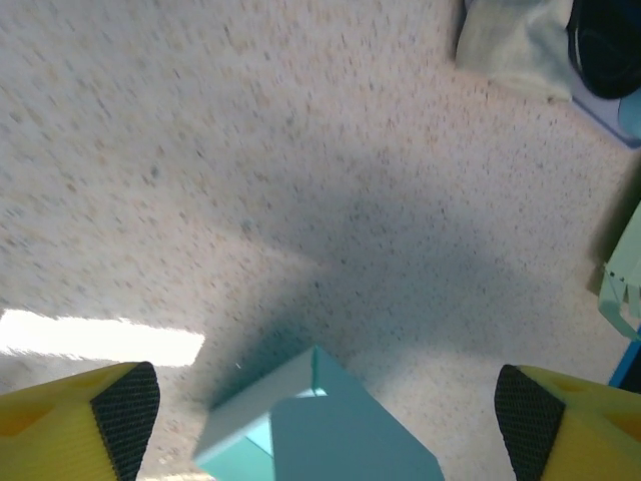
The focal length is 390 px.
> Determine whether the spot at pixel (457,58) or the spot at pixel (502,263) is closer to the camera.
the spot at pixel (457,58)
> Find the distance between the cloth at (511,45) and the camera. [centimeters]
24.8 cm
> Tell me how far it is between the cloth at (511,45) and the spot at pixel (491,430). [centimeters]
43.9 cm
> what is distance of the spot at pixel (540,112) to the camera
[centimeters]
34.1 cm
